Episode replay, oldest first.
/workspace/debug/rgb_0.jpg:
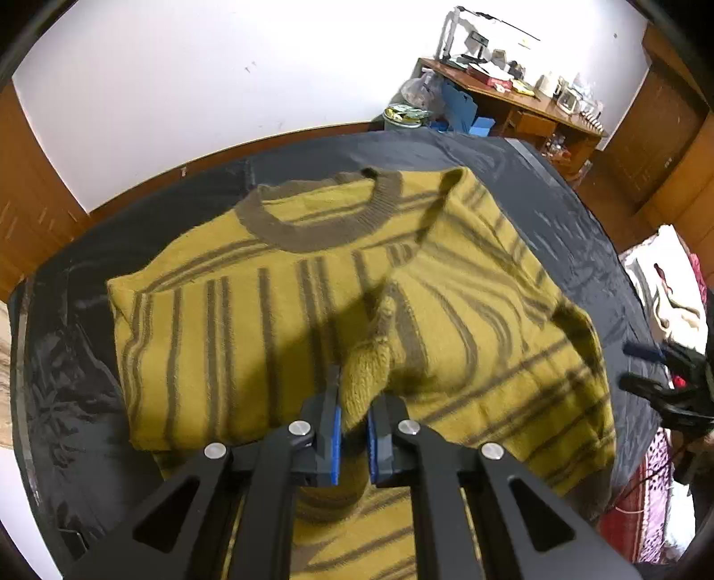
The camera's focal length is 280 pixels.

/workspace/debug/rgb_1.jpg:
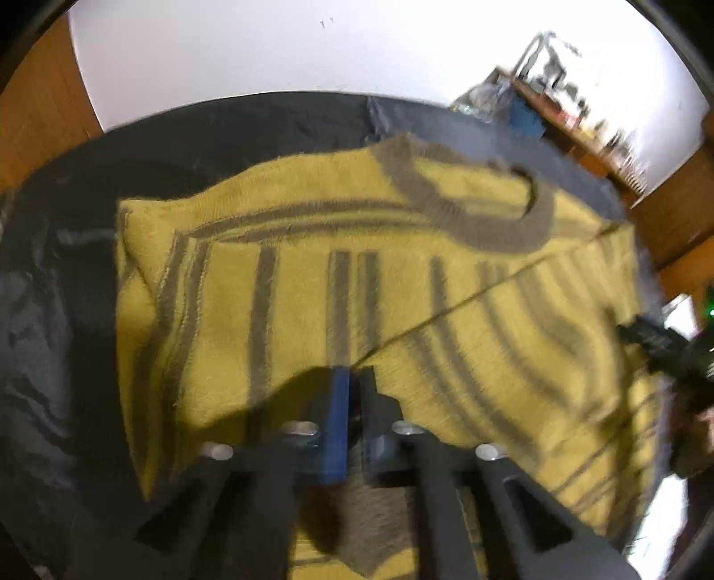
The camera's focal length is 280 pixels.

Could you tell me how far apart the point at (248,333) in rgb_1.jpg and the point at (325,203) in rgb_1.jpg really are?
3.4 inches or so.
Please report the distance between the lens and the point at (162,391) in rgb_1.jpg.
Roughly 4.1 inches.
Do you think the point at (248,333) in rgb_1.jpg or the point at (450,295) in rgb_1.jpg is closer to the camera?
Closer: the point at (248,333) in rgb_1.jpg
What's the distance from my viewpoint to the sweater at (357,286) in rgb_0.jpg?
Its depth is about 9.2 inches.
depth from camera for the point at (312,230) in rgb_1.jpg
Around 5.9 inches.
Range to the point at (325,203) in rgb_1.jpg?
The point at (325,203) in rgb_1.jpg sits about 6.1 inches away.
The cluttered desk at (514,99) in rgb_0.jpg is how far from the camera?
It's about 36.2 inches away.
